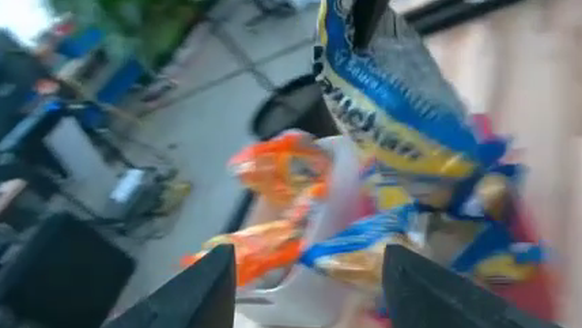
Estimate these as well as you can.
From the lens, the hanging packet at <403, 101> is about 8.4 inches away.
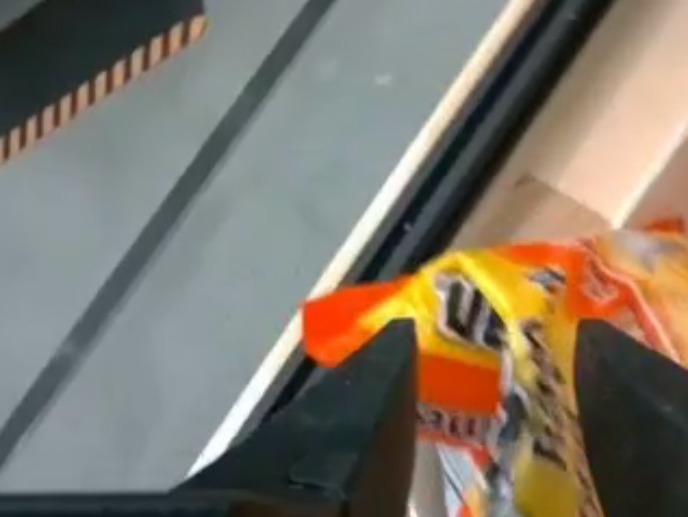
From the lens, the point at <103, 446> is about 61.4 inches away.
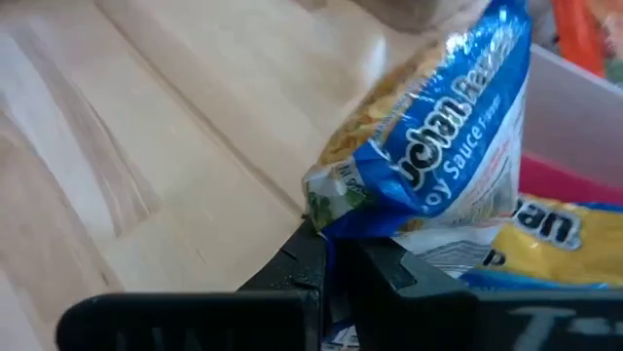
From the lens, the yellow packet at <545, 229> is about 4.8 inches away.
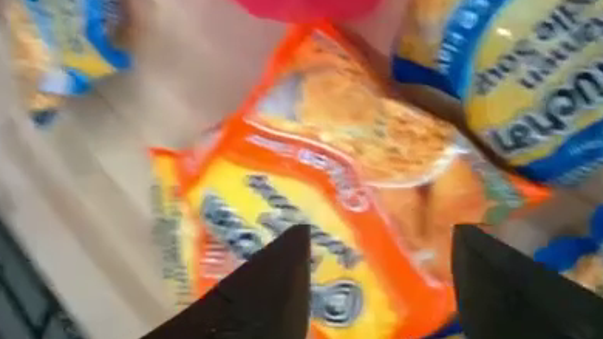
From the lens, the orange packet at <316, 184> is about 8.6 inches away.
